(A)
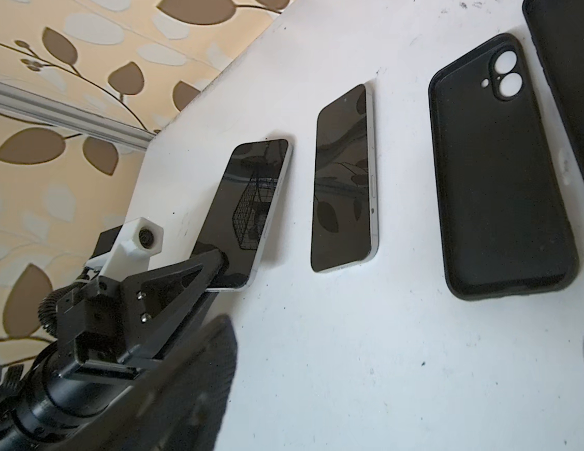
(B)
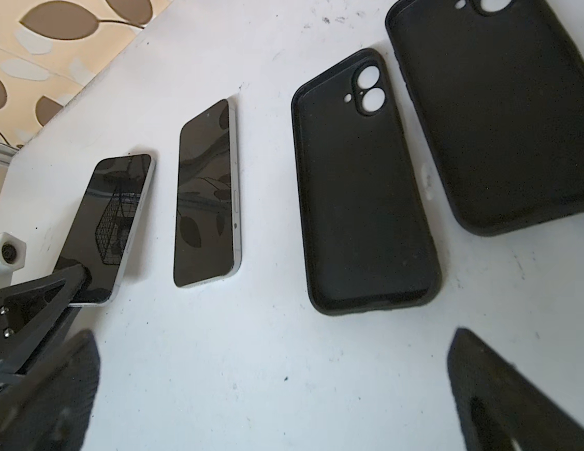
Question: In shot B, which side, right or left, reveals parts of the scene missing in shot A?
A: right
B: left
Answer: A: right

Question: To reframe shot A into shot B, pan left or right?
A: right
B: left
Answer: A: right

